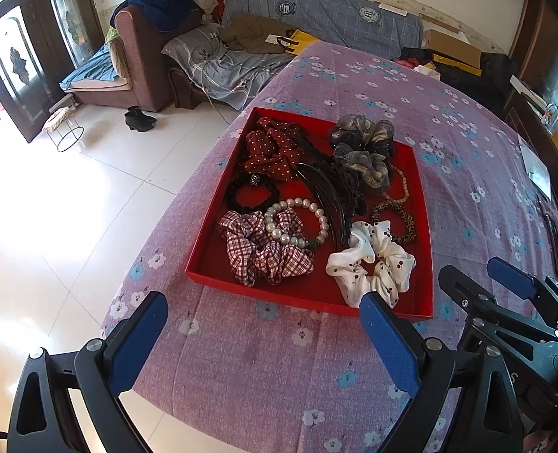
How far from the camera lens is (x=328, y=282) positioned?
0.743 ft

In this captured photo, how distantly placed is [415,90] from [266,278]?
23.23 inches

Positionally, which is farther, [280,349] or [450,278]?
[280,349]

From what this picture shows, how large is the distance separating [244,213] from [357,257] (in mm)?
121

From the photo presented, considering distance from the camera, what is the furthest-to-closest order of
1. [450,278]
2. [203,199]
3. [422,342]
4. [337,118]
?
[337,118], [203,199], [450,278], [422,342]

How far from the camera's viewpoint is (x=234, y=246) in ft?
0.674

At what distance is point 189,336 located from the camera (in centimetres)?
19.5

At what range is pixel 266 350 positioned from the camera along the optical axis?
0.196m

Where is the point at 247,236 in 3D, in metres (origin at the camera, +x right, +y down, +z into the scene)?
(-0.029, 0.009, 0.221)

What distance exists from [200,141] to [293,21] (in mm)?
1076

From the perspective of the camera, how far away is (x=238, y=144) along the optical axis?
0.265 metres

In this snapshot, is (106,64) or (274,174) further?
(106,64)

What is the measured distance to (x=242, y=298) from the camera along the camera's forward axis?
22.0 centimetres

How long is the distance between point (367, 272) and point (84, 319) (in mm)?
1327

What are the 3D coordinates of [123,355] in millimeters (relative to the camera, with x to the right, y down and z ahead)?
(-54, 46, 62)

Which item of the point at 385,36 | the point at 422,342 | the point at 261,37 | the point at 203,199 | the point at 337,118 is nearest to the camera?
the point at 422,342

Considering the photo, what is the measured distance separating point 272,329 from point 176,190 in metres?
1.194

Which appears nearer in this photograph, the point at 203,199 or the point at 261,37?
the point at 203,199

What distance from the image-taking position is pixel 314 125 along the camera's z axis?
0.304 m

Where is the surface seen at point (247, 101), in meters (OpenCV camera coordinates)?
(-0.177, -0.744, 1.278)

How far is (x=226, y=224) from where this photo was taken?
8.42 inches

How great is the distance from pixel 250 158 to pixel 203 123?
1.461 m

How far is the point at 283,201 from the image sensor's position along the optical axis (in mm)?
257
